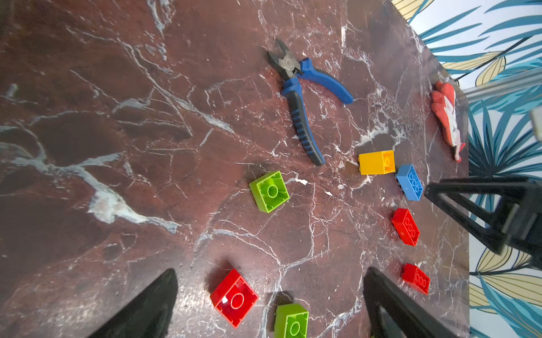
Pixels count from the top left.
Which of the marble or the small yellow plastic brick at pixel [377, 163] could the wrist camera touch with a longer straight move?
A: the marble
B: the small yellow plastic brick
B
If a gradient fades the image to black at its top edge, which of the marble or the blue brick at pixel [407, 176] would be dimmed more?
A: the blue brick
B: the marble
B
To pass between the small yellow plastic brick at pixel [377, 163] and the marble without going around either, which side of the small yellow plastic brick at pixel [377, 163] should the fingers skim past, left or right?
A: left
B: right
A
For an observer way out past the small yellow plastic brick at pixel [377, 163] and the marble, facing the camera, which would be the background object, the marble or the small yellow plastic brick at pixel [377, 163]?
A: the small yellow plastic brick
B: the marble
B
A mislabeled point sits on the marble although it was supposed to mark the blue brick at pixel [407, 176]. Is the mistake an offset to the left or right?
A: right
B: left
B
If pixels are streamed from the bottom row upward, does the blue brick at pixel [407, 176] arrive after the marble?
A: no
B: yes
A
